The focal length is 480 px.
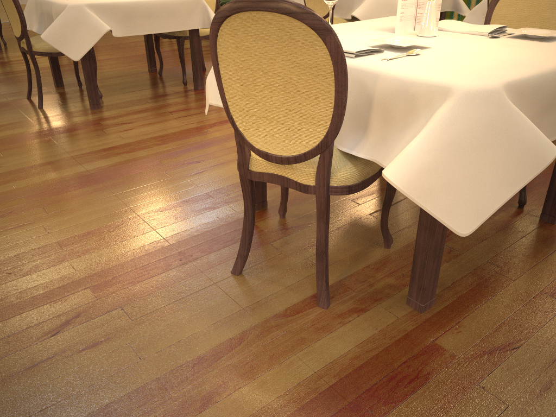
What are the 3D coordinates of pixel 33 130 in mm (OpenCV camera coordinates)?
(-1663, -530, 3273)

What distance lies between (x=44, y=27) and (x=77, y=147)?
1.51 meters

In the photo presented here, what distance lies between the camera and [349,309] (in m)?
1.60

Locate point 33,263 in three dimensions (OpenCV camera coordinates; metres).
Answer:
(-0.94, 0.21, 1.86)

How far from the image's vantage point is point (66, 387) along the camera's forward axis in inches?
52.2

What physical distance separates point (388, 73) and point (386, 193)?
0.57 m

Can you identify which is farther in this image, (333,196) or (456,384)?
(333,196)

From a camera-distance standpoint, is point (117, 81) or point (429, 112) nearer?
point (429, 112)

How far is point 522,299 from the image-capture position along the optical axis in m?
1.64

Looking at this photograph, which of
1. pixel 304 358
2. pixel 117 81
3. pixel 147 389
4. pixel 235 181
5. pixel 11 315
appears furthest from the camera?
pixel 117 81

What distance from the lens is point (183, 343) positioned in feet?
4.82

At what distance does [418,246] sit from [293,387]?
22.5 inches

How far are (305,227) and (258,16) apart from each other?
103cm

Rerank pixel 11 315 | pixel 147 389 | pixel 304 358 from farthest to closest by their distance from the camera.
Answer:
1. pixel 11 315
2. pixel 304 358
3. pixel 147 389

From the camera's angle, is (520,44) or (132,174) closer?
(520,44)

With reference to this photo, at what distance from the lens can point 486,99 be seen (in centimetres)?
118

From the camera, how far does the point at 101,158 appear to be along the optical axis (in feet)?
9.21

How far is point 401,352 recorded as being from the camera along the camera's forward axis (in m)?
1.43

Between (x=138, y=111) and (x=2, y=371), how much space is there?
2586mm

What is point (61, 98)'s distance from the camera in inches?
158

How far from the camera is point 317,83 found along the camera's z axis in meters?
1.29

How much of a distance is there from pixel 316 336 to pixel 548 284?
0.88 metres

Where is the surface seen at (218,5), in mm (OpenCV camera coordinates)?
(-533, -1818, 4317)
